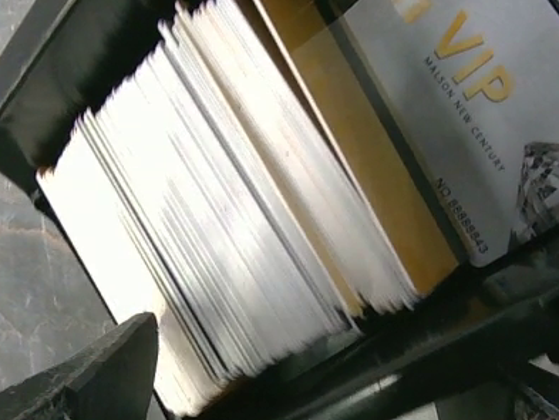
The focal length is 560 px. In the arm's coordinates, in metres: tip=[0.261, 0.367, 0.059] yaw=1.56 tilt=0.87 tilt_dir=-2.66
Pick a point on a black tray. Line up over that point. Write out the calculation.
Black tray: at (87, 32)
Going straight down, the gripper lands at: (289, 326)
Gap right in the picture ≈ -0.033 m
Gap up in the picture ≈ 0.073 m
Picture right, in the arm's axes = (cos(yaw), sin(yaw)) = (cos(1.56), sin(1.56)) = (0.011, 1.000)
Picture up, in the arm's axes = (-sin(yaw), cos(yaw)) = (-1.000, 0.011)
Move = gap right × picture right + gap up × picture up = -0.033 × (0.011, 1.000) + 0.073 × (-1.000, 0.011) = (-0.073, -0.032) m
New position = tip + move = (0.261, 0.367) + (-0.073, -0.032) = (0.188, 0.335) m
Distance to move = √((-0.073)² + (-0.032)²) = 0.080 m
Lined up to begin with (within 0.02 m)? 0.080 ≥ 0.02, so no
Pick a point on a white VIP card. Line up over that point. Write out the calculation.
White VIP card: at (519, 131)
Going straight down, the gripper lands at: (289, 326)
Gap right in the picture ≈ 0.054 m
Gap up in the picture ≈ 0.050 m
Picture right, in the arm's axes = (cos(yaw), sin(yaw)) = (cos(1.56), sin(1.56)) = (0.011, 1.000)
Picture up, in the arm's axes = (-sin(yaw), cos(yaw)) = (-1.000, 0.011)
Move = gap right × picture right + gap up × picture up = 0.054 × (0.011, 1.000) + 0.050 × (-1.000, 0.011) = (-0.049, 0.055) m
New position = tip + move = (0.261, 0.367) + (-0.049, 0.055) = (0.212, 0.422) m
Distance to move = √((-0.049)² + 0.055²) = 0.074 m
Lined up to begin with (within 0.02 m)? 0.074 ≥ 0.02, so no
